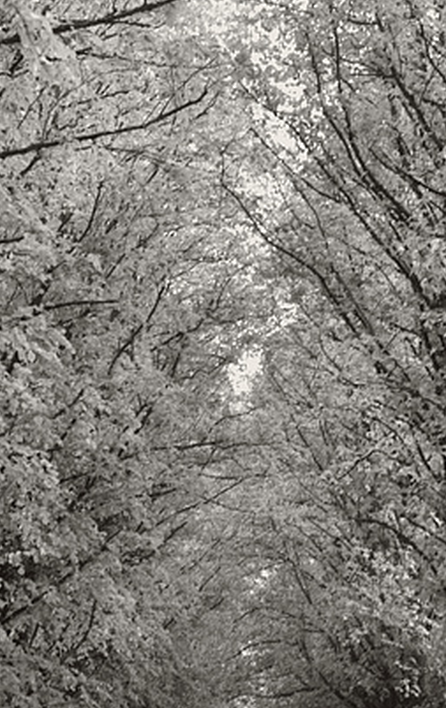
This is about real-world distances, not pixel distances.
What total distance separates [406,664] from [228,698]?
62.5 ft

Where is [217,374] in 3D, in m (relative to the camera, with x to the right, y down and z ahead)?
(-0.09, 0.35, 18.77)

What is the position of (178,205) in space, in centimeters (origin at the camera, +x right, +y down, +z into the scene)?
(-56, -189, 1366)

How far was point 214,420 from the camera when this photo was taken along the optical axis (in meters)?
17.5

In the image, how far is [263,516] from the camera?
19.4 metres

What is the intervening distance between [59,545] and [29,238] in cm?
354

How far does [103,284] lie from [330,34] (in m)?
3.96

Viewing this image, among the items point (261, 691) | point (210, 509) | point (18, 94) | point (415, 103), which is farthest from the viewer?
point (261, 691)

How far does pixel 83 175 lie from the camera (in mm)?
10437

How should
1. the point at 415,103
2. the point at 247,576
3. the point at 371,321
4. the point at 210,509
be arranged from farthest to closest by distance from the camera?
the point at 247,576 → the point at 210,509 → the point at 371,321 → the point at 415,103

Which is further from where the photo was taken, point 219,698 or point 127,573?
point 219,698

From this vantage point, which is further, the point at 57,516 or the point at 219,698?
the point at 219,698

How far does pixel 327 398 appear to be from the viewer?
50.5 feet

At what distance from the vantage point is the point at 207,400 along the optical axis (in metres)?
18.1

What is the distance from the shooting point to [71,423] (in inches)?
443

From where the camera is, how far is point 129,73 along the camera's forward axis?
997 cm

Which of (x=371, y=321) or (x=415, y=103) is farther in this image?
(x=371, y=321)

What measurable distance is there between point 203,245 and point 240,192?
8.18 ft

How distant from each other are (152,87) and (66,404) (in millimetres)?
3459

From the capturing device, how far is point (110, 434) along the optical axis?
11988 mm

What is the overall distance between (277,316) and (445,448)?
8.66m

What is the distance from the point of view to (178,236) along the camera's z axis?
50.5 ft

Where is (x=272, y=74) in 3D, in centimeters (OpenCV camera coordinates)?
(52, -295, 1136)
